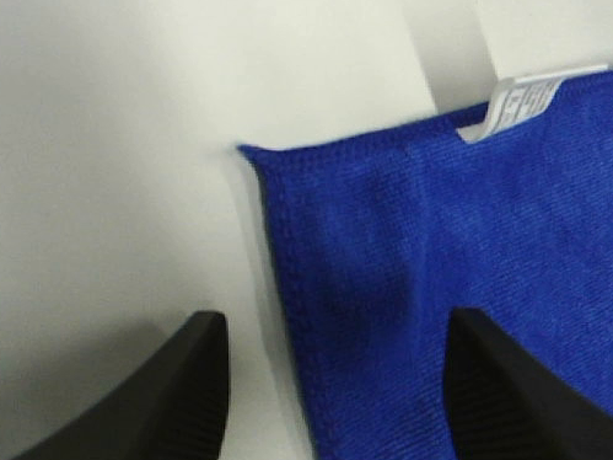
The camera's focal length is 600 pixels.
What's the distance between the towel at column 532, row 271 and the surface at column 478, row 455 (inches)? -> The distance separating the towel at column 532, row 271 and the surface at column 478, row 455 is roughly 3.0 in.
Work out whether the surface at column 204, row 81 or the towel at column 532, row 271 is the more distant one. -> Between the surface at column 204, row 81 and the towel at column 532, row 271, the one lying at greater depth is the towel at column 532, row 271.
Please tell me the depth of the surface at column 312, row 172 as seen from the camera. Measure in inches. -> From where the picture was taken, the surface at column 312, row 172 is about 5.4 in away.
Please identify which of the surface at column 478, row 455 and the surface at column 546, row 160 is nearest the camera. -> The surface at column 478, row 455 and the surface at column 546, row 160 differ in depth, and the closer of them is the surface at column 478, row 455.
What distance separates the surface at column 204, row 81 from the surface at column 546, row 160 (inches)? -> The surface at column 204, row 81 and the surface at column 546, row 160 are 3.9 in apart.
